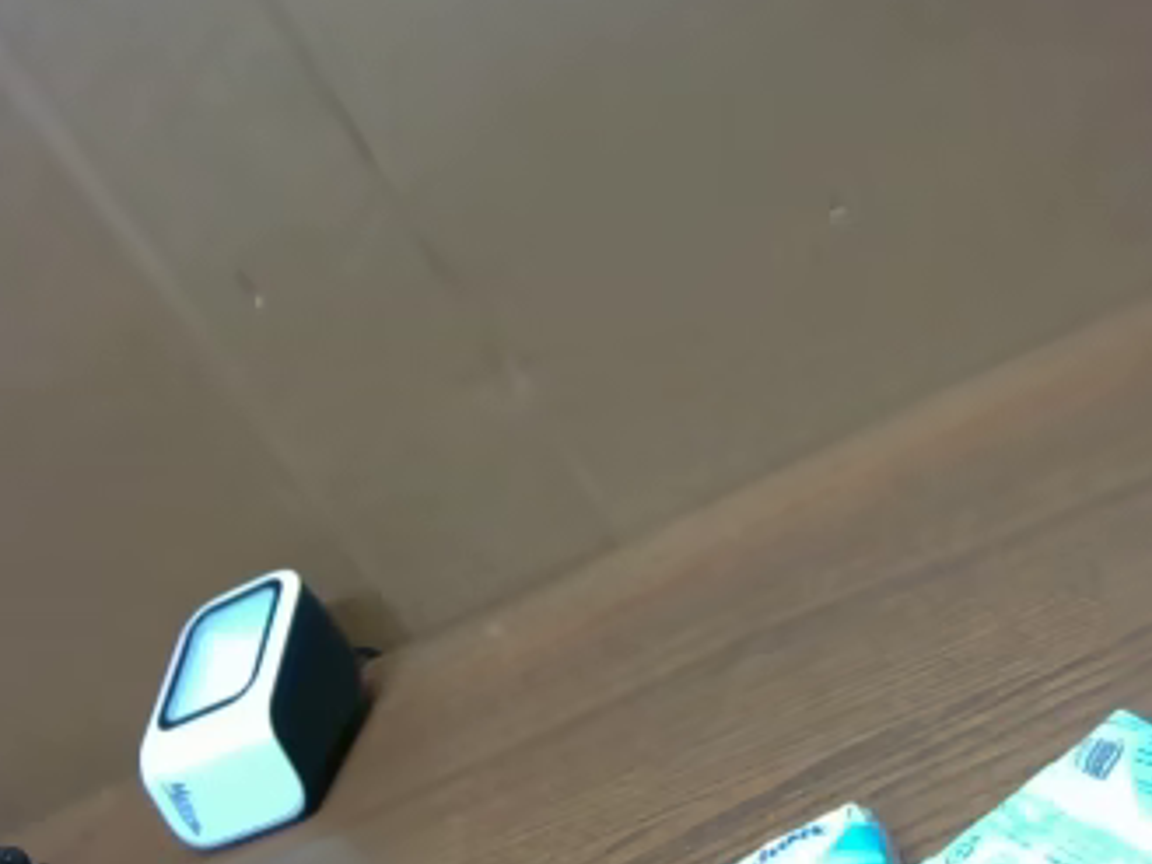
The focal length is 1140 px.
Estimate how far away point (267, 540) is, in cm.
68.4
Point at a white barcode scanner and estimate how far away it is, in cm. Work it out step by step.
Location: (260, 704)
Edge pixels: (146, 783), (350, 647)
Apparent size = sqrt((350 - 146)^2 + (783 - 647)^2) = 245 px
Real size: about 12.3 cm
Distance from the camera = focal length * real size / apparent size = 1140 * 12.3 / 245 = 57.2 cm
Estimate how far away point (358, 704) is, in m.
0.639
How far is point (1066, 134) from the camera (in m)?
0.548
